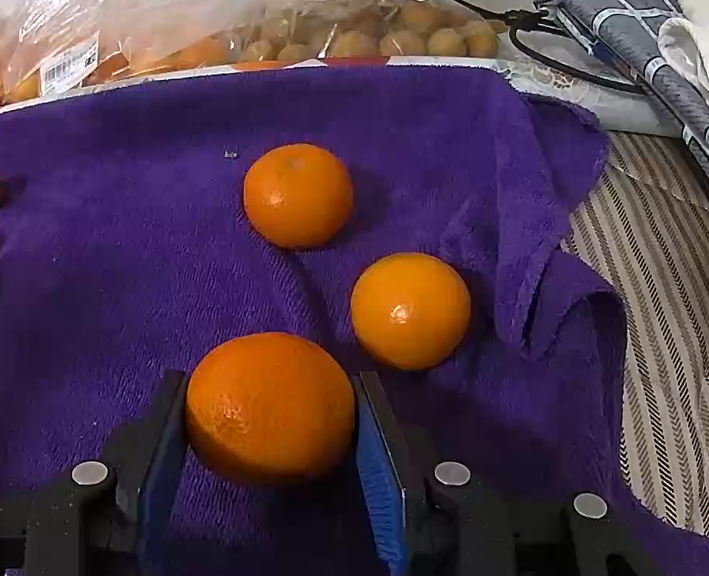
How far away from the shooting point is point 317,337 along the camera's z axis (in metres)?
0.149

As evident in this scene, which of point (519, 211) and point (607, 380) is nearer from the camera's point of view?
point (607, 380)

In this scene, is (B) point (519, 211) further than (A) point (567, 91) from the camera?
No

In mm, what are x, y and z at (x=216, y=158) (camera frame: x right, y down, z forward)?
(-63, -60, 207)

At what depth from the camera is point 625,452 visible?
125mm

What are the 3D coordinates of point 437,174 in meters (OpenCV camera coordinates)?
(0.034, -0.044, 0.183)

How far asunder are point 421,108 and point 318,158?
57 millimetres

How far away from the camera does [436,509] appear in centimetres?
7.7

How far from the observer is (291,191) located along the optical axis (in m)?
0.156

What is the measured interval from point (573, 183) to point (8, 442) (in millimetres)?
239

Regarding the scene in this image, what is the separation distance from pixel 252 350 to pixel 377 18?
8.66 inches

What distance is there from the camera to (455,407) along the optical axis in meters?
0.131

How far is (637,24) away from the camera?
0.179m

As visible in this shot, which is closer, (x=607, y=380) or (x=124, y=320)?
(x=607, y=380)

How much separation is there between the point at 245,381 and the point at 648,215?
0.185m

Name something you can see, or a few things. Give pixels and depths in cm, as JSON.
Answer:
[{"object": "towel", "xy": [124, 324], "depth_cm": 15.6}, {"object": "orange", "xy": [270, 405], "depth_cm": 9.7}]

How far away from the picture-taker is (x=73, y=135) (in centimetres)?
20.8

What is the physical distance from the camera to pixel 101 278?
16.9 centimetres
